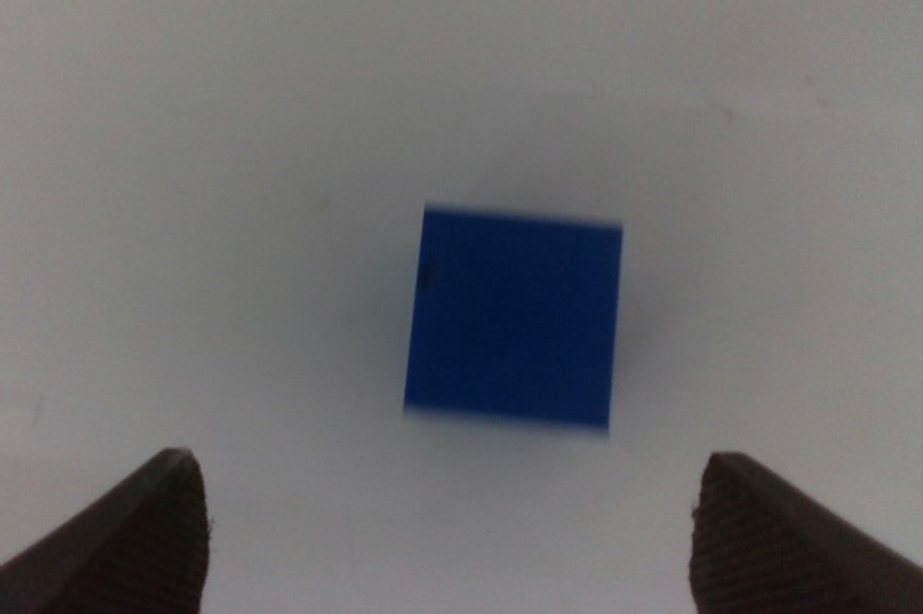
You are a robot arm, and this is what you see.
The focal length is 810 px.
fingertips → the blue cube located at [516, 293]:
9.0 cm
